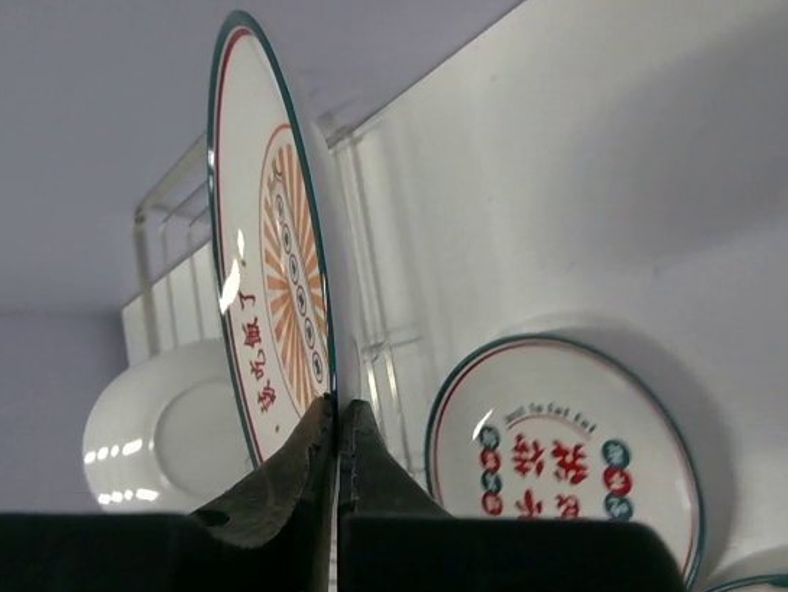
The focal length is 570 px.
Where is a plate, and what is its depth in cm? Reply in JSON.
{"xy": [545, 430], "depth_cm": 38.6}
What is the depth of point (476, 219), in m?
0.42
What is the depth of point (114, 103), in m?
0.42
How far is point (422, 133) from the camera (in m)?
0.46
